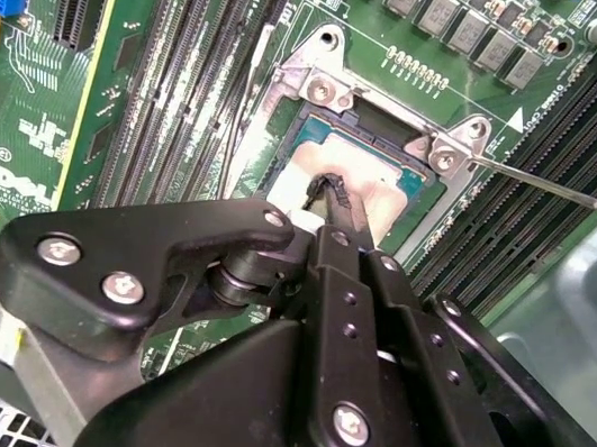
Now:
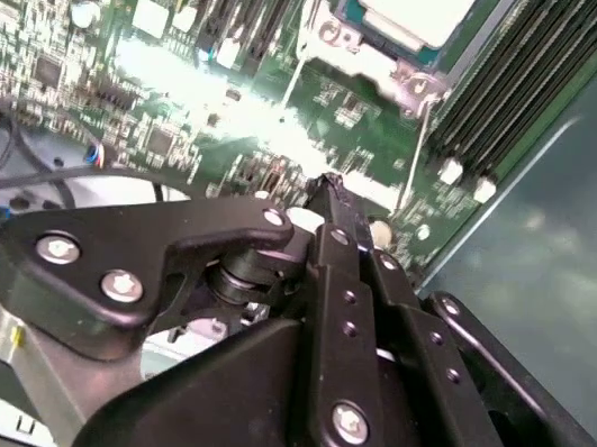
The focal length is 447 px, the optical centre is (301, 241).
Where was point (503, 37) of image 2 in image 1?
[426, 255]
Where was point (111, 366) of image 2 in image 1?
on the gripper
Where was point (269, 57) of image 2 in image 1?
hidden
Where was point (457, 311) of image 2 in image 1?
on the gripper
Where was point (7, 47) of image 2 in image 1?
out of view
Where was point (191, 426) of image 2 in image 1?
on the gripper
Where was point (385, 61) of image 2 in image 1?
hidden
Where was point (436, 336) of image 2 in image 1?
on the gripper
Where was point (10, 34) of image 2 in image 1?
out of view
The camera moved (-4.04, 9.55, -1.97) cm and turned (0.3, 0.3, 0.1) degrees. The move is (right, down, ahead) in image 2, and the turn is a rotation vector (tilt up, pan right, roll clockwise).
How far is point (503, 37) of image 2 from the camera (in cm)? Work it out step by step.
Same point in image 1: (426, 255)
Lens distortion: small
Corrected for the turn = (426, 255) rotated by (-0.3, -0.3, -0.1) degrees = (424, 257)
Parallax in y = 257 - 37 = 220 px
Pixels from centre = 257 - 241 = 16 px
Depth = (focal length * move down - pixels from centre * move ahead) / parallax = (447 * 9.55 - 16 * (-1.97)) / 220 = (4268.85 - (-31.52)) / 220 = 4300.37 / 220 = 19.5 cm
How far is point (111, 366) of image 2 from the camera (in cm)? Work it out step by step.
Same point in image 1: it moves with the camera, so can't triangulate
Depth by eye ~ 7.1 cm
